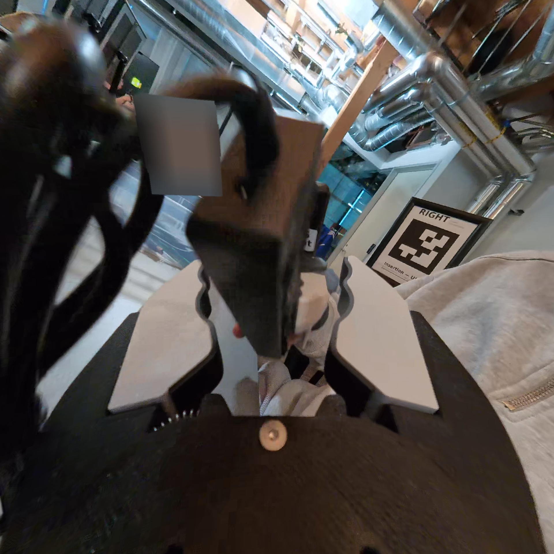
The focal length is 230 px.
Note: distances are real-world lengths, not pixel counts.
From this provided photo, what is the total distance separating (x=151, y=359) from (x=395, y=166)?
4390 mm

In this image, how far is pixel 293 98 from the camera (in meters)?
4.61

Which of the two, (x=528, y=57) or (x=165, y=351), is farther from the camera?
(x=528, y=57)

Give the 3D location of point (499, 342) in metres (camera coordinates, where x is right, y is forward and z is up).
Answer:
(0.225, 0.235, -0.066)

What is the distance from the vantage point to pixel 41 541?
40 mm

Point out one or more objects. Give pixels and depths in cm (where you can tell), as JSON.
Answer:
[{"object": "black cable", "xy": [258, 120]}, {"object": "framed marker sign", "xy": [425, 243], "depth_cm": 77.6}]

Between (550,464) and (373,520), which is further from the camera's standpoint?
(550,464)

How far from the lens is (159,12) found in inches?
188.47

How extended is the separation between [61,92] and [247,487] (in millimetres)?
76

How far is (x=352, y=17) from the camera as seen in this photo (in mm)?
2061

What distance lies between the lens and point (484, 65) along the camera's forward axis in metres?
2.25

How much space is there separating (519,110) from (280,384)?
3.64m

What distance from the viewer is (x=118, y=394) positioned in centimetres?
6.2

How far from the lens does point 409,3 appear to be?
7.498 ft

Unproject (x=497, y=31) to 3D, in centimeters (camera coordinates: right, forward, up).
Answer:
(208.5, 220.2, 232.8)

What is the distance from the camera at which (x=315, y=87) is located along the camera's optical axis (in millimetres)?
3833

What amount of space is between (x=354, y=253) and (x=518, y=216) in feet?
6.07

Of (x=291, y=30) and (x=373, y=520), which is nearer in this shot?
(x=373, y=520)
